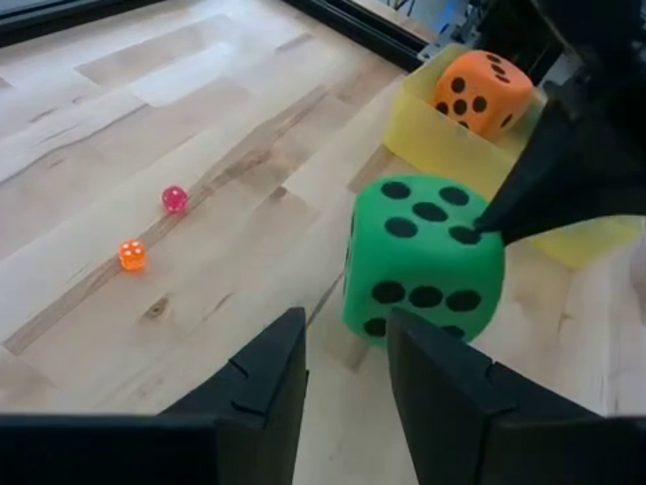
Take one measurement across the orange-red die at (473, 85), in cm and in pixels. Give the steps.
Real size ≈ 9.5 cm
Endpoints: (447, 69), (521, 116)
Apparent size = √((521 - 447)² + (116 - 69)²) = 88 px
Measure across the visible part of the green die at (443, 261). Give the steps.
Real size ≈ 7.9 cm
Endpoints: (348, 256), (504, 265)
Apparent size = √((504 - 348)² + (265 - 256)²) = 156 px
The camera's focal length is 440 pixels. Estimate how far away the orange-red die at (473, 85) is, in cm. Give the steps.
Distance from the camera = focal length · real size / apparent size = 440 · 9.5 / 88 = 47.5 cm
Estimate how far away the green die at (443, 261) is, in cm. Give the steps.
Distance from the camera = focal length · real size / apparent size = 440 · 7.9 / 156 = 22.3 cm
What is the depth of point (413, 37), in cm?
61.7
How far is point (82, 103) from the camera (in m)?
0.37
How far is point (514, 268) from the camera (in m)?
0.40
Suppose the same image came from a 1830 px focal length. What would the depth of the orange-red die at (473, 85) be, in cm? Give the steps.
Distance from the camera = focal length · real size / apparent size = 1830 · 9.5 / 88 = 197.6 cm
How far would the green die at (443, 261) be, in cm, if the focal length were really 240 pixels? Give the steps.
Distance from the camera = focal length · real size / apparent size = 240 · 7.9 / 156 = 12.2 cm
